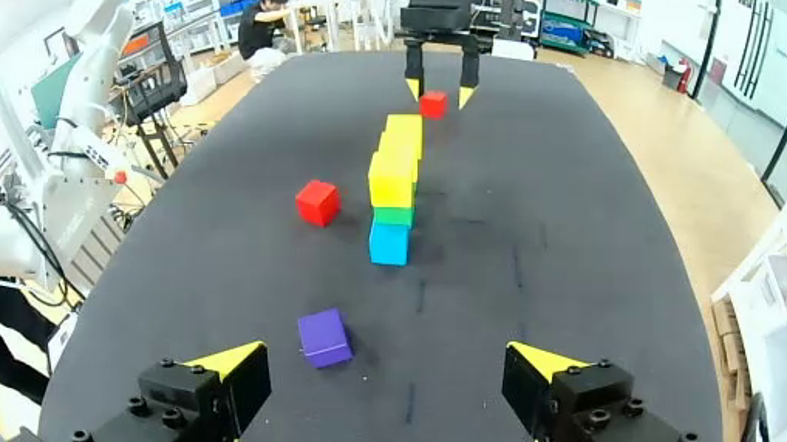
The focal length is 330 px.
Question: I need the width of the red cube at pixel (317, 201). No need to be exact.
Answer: 4 centimeters

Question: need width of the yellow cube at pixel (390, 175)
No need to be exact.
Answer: 3 centimeters

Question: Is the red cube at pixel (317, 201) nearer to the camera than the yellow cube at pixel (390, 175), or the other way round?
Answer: the yellow cube

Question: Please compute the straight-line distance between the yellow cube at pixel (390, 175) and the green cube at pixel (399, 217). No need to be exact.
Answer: 4 centimeters

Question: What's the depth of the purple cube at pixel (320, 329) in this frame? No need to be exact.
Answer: 21 centimeters

